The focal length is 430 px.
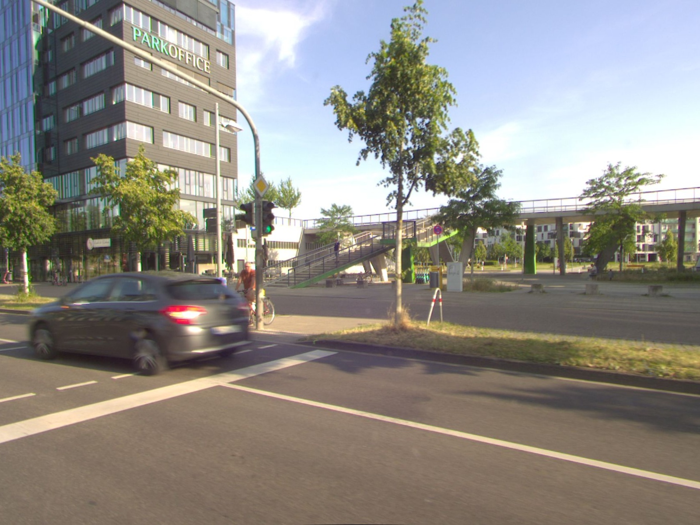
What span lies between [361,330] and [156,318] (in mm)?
5475

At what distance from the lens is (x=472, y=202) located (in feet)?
87.2

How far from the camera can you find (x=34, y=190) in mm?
18996

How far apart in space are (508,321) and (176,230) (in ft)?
34.6

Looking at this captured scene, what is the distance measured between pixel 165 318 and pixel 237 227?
2038 inches

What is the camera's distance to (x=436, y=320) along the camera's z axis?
41.8 feet

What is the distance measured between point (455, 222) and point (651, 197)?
81.8 feet

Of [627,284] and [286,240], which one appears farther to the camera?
[286,240]

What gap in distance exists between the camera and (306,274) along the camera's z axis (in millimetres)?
30664

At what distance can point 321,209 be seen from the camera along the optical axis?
159 ft

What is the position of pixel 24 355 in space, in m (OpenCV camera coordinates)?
(-5.76, 1.59, 7.63)

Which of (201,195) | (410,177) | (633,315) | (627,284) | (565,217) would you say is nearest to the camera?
(410,177)

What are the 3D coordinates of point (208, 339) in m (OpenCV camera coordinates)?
(-1.92, 1.01, 5.84)

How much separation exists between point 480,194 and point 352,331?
57.3 ft

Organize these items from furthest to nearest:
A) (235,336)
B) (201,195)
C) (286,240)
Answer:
(286,240), (201,195), (235,336)

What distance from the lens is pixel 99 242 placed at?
4034cm

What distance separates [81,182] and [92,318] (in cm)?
4836

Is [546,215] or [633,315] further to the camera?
[546,215]

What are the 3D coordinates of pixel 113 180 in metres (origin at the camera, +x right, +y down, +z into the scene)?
(-8.03, -2.67, 14.74)

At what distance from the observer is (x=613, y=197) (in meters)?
34.6

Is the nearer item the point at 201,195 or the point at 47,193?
the point at 47,193

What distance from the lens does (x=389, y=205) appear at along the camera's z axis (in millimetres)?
9564

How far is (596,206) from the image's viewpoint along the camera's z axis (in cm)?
3569
